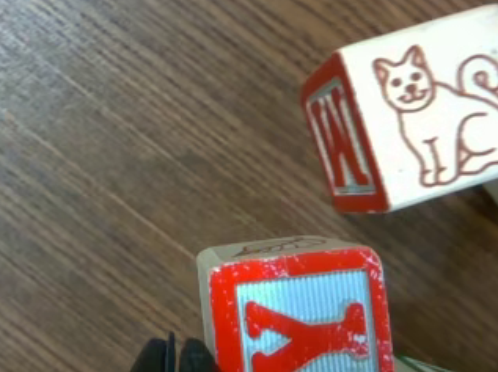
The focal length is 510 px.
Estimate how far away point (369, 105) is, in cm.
8.6
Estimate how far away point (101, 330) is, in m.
0.114
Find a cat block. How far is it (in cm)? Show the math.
Position in the image: (420, 98)
Edge pixels: (397, 32), (446, 193)
Apparent span = sqrt((446 - 397)^2 + (193 - 32)^2) = 168 px
Physical span: about 2.9 cm
Distance from the camera = focal length * physical span / apparent span = 510 * 2.9 / 168 = 8.8 cm
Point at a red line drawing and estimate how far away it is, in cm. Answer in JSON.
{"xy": [457, 121], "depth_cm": 8.6}
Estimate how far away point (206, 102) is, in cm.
11.7
